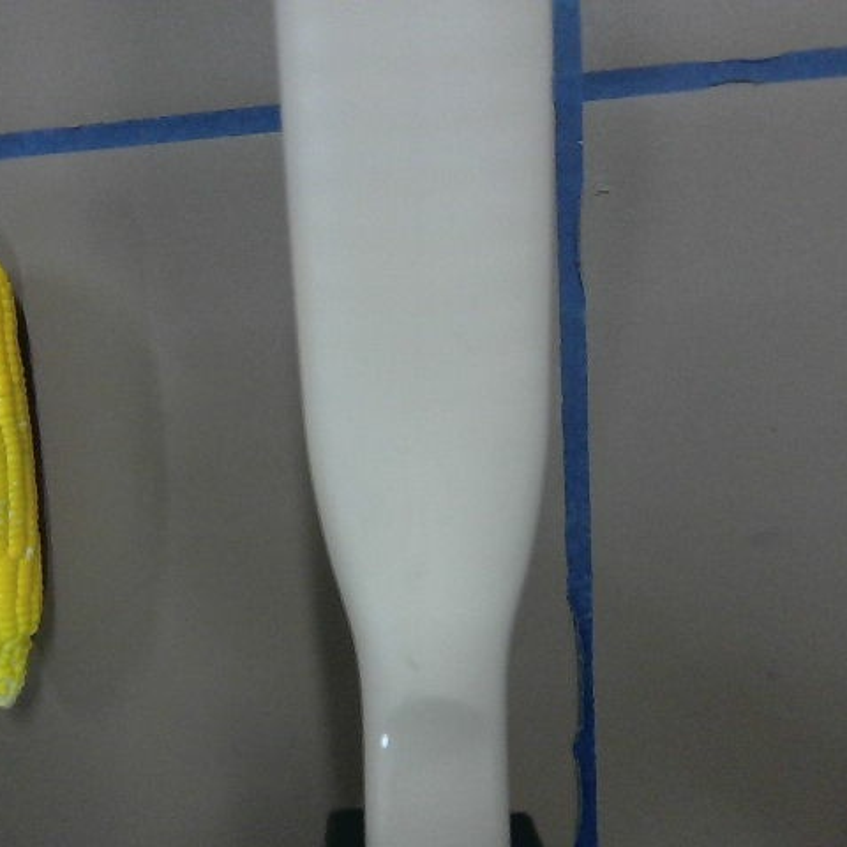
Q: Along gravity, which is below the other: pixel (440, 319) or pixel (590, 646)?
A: pixel (590, 646)
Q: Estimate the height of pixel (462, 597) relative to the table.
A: about 205 millimeters
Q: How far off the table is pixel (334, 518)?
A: about 203 millimeters
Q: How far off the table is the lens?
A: about 321 millimeters
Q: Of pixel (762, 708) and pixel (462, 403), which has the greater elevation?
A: pixel (462, 403)
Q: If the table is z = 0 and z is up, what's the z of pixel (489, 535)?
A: about 205 millimeters
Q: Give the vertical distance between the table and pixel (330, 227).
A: about 206 millimeters
